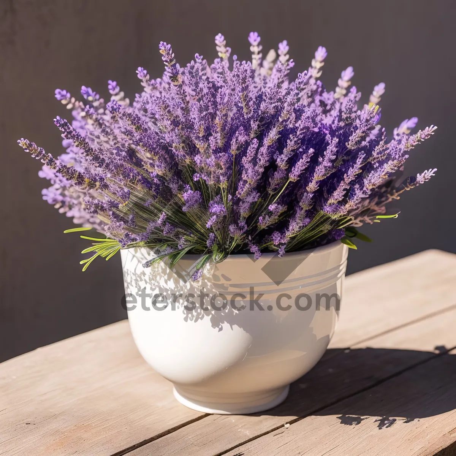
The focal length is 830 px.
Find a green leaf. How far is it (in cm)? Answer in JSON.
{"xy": [97, 239], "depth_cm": 66.3}
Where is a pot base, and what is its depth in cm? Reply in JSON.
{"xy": [231, 401], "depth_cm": 68.2}
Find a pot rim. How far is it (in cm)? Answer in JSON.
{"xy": [263, 255], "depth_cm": 61.3}
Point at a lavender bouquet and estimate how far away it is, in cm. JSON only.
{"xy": [225, 160], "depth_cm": 58.0}
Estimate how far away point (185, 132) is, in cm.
60.2
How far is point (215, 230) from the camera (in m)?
0.60
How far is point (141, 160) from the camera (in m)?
0.63
